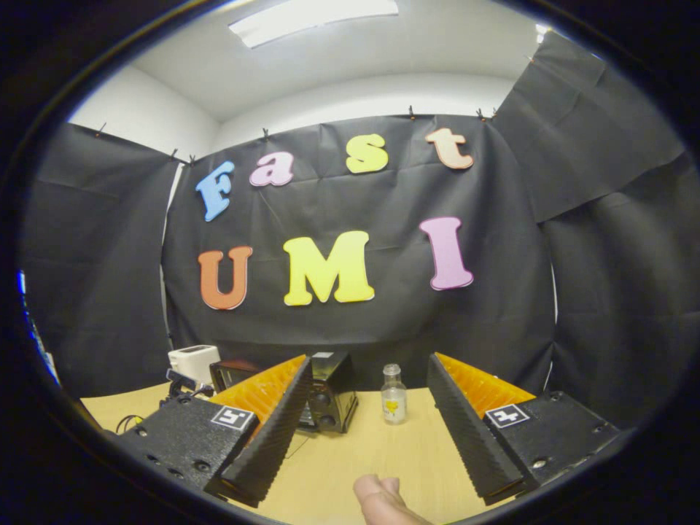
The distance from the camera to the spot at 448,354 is 737 mm.
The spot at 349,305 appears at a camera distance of 836 mm.
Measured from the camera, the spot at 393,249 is 852 mm away.
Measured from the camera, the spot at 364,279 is 848 mm away.
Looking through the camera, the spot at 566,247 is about 572 mm away.
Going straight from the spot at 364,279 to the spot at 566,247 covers 788 mm.
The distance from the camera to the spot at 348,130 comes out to 1020 mm.
